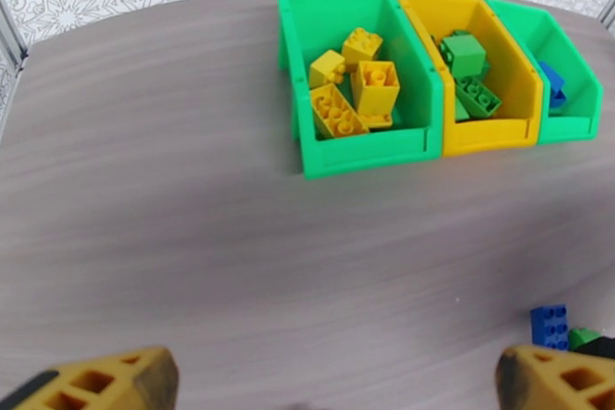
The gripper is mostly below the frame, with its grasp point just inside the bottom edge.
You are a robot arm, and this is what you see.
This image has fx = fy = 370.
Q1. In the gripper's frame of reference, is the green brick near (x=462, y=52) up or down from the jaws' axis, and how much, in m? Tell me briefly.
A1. You'd move 0.060 m up.

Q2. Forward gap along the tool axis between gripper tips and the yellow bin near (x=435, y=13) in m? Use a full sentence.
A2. Along the tool axis, the yellow bin near (x=435, y=13) sits beyond the tool tip by 0.361 m.

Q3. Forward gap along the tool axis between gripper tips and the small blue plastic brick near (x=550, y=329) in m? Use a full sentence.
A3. Along the tool axis, the small blue plastic brick near (x=550, y=329) sits beyond the tool tip by 0.121 m.

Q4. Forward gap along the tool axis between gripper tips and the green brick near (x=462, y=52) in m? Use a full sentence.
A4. Along the tool axis, the green brick near (x=462, y=52) sits beyond the tool tip by 0.300 m.

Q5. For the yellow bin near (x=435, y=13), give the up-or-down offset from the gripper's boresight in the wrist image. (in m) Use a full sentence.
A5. According to the wrist camera, the yellow bin near (x=435, y=13) sits relative to the claw's center line at 0.100 m up.

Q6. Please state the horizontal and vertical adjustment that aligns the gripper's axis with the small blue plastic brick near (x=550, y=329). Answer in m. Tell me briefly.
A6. Shift 0.195 m right and 0.142 m down.

